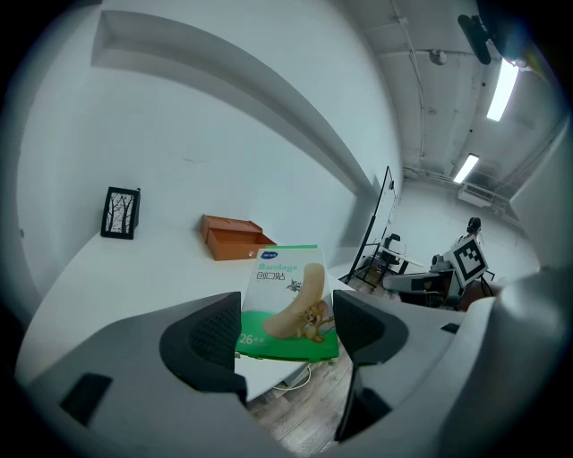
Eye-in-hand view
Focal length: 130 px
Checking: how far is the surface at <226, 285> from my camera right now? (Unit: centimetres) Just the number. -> 33.2
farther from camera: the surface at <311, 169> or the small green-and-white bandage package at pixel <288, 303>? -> surface at <311, 169>
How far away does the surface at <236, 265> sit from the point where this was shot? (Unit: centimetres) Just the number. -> 44.5
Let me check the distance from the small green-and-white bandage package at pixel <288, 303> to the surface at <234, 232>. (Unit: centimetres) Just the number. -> 55.1
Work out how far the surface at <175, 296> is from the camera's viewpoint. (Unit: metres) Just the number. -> 0.230
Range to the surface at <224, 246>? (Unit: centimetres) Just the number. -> 42.8
